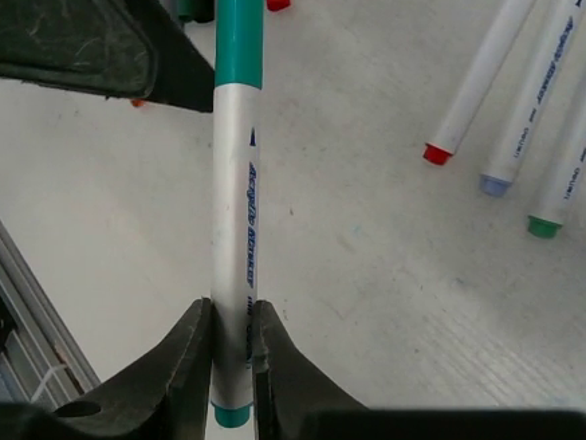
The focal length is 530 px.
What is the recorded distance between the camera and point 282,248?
0.955 ft

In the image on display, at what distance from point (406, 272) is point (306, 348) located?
0.070 meters

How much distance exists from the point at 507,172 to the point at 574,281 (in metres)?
0.051

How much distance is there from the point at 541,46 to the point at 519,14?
0.68 inches

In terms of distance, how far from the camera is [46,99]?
41.0 cm

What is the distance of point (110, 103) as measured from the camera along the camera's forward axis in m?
0.368

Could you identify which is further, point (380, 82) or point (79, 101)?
point (79, 101)

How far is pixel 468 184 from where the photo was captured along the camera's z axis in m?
0.240

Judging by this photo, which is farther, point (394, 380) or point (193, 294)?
point (193, 294)

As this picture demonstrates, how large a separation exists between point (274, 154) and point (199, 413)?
0.208 meters

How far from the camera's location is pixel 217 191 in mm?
137

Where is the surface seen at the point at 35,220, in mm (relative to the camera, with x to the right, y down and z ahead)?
(-211, 0, 417)

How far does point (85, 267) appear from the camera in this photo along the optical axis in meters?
0.382

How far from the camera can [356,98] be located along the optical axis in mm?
270

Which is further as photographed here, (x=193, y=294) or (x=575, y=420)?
(x=193, y=294)

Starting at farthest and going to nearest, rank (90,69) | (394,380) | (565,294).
(394,380) → (565,294) → (90,69)

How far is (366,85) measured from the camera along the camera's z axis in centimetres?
26.7

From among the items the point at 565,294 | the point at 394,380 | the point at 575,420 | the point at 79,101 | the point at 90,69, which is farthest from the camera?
the point at 79,101

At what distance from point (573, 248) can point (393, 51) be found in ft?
0.395

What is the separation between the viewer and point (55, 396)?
407 millimetres

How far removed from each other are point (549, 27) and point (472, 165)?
60 millimetres

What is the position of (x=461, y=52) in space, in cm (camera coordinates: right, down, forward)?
(7.5, -7.4, 24.3)

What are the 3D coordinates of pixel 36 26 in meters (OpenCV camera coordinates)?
(-0.064, -0.048, 0.129)
